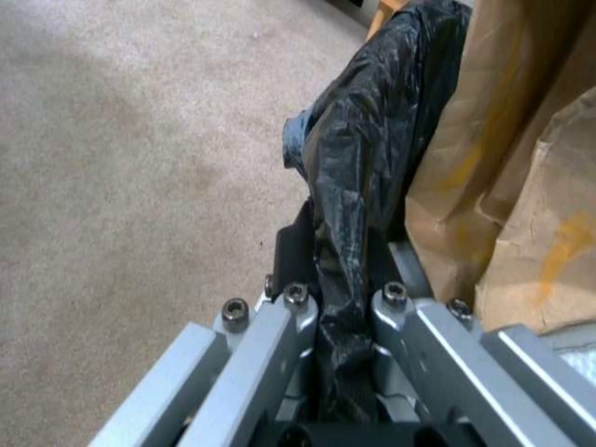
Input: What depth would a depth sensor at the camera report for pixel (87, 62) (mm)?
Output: about 667 mm
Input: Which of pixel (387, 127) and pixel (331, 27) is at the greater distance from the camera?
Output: pixel (331, 27)
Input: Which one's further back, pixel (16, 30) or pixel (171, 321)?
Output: pixel (16, 30)
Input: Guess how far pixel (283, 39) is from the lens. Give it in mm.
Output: about 1009 mm
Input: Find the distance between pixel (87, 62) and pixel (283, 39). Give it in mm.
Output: about 575 mm
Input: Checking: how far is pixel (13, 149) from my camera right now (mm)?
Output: about 502 mm
